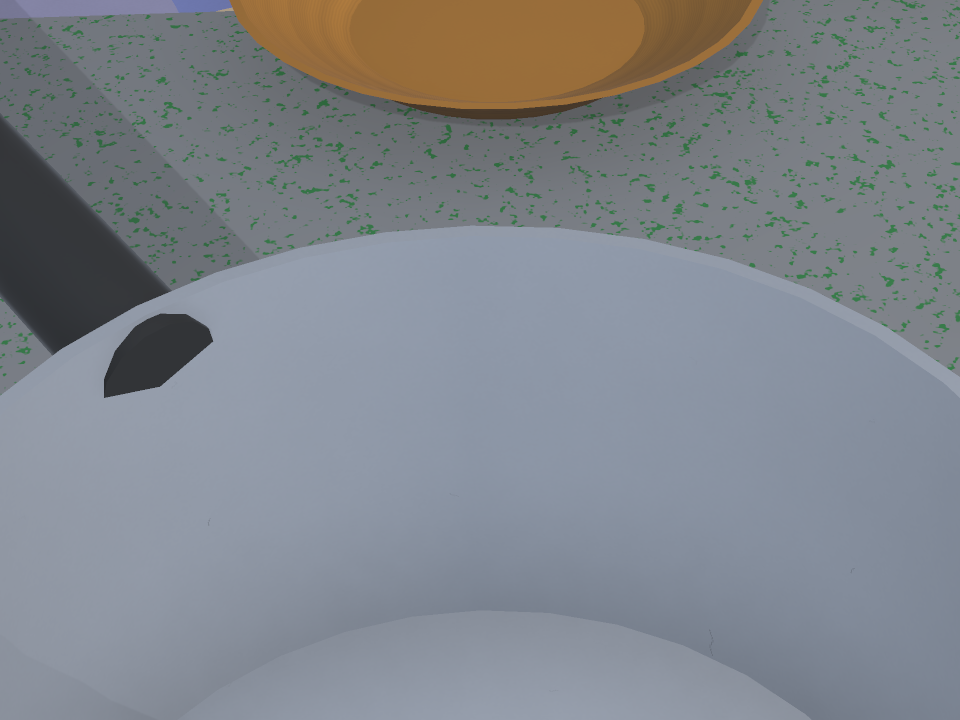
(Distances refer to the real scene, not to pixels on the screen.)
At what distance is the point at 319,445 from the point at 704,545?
74mm

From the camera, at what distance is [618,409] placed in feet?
1.052

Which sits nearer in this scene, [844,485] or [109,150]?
[844,485]

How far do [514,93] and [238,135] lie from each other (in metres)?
0.079

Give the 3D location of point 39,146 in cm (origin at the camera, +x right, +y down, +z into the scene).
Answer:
(-12.3, -6.0, 49.9)

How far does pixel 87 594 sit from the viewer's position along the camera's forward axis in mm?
302

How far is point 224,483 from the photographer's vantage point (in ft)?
1.038

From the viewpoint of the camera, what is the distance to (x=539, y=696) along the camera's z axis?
0.341 metres

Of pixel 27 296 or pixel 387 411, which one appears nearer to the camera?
pixel 27 296

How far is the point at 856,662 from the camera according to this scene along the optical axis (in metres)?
0.317

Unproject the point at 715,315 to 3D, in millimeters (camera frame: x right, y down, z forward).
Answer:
(40, -7, 300)

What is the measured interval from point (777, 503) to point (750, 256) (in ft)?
0.492

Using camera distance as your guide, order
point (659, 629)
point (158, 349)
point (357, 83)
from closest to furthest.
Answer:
point (158, 349) → point (659, 629) → point (357, 83)

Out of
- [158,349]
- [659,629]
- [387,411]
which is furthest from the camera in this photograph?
[659,629]

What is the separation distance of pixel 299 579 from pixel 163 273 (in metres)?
0.137

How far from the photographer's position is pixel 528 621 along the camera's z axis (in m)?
0.356

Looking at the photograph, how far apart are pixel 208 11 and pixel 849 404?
1.070 feet

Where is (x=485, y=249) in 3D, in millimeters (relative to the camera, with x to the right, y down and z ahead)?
(1, -19, 303)

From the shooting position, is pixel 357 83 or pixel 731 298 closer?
pixel 731 298

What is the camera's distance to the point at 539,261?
0.304 m

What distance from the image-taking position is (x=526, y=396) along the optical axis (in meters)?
0.323

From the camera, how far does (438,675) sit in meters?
0.345
